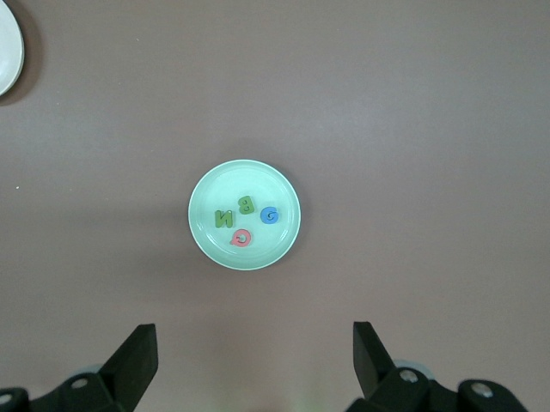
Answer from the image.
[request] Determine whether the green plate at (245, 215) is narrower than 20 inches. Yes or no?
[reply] yes
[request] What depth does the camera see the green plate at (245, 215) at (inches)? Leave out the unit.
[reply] 23.9
